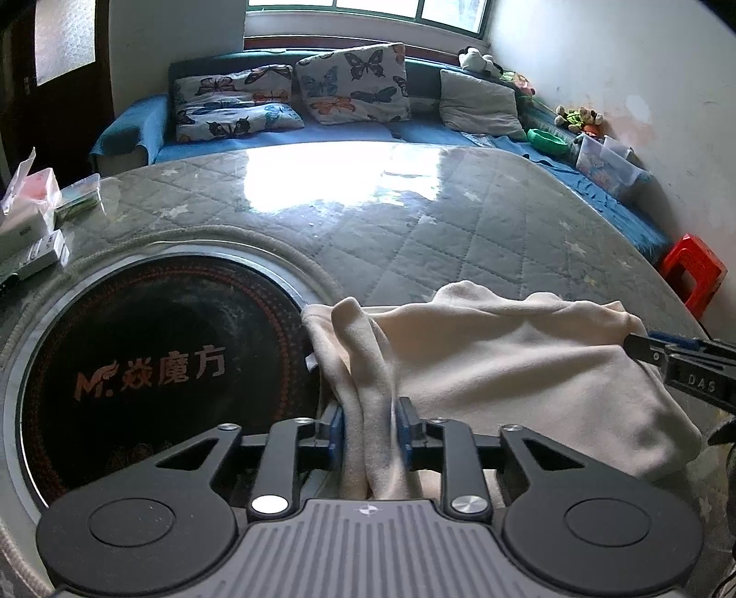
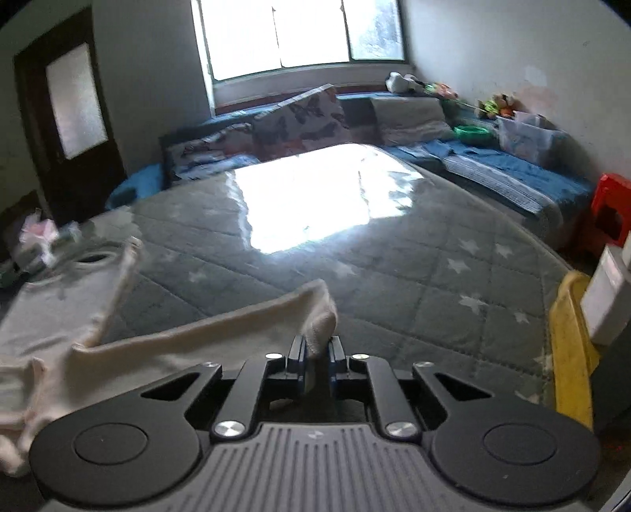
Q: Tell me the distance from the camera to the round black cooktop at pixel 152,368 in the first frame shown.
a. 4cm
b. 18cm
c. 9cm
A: b. 18cm
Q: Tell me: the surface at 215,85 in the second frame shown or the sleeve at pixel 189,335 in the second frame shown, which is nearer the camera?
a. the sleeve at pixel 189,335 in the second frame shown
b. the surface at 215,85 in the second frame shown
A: a. the sleeve at pixel 189,335 in the second frame shown
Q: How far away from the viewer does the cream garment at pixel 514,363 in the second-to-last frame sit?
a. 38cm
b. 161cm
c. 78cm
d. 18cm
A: d. 18cm
